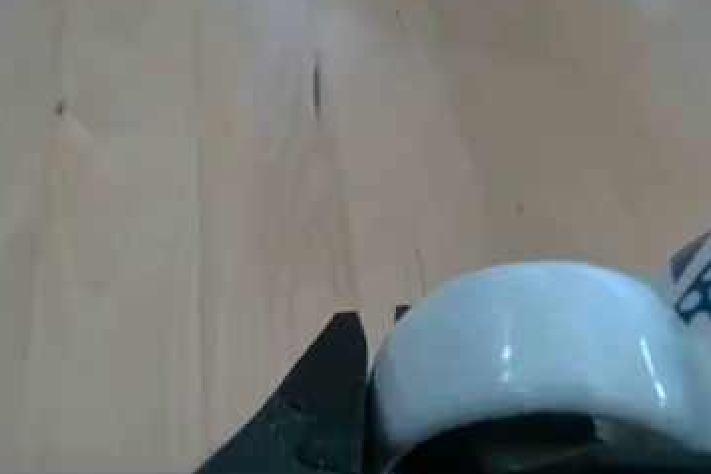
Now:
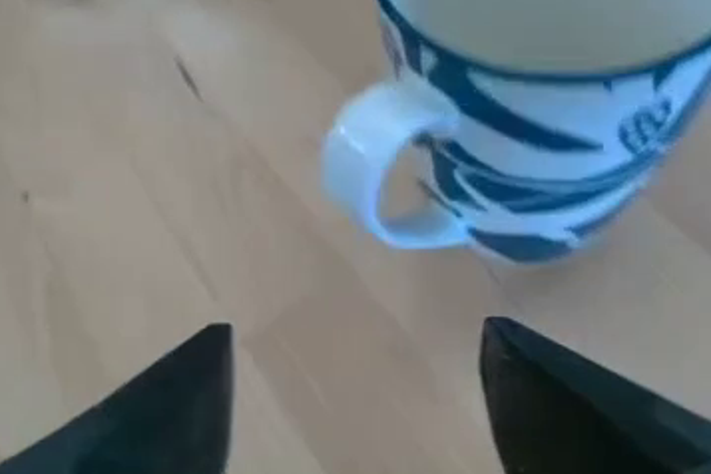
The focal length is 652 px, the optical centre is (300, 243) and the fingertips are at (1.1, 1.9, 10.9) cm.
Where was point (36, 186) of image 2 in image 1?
[79, 104]
